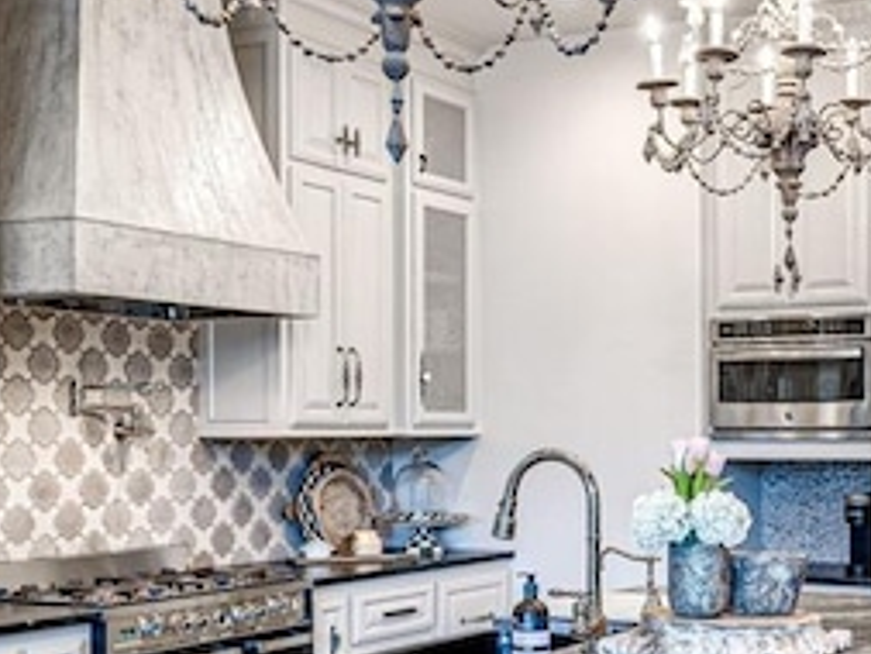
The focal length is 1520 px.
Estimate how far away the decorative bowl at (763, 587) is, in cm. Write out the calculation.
Edges: (730, 583), (804, 583)
Real size ~ 15.4 cm
Apparent size = 804 - 730 = 74 px
Distance from the camera = focal length * real size / apparent size = 1520 * 15.4 / 74 = 316.3 cm
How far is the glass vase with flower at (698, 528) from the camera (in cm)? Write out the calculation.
Edges: (696, 436), (696, 620)
Real size ~ 36.1 cm
Apparent size = 620 - 436 = 184 px
Distance from the camera = focal length * real size / apparent size = 1520 * 36.1 / 184 = 298.2 cm
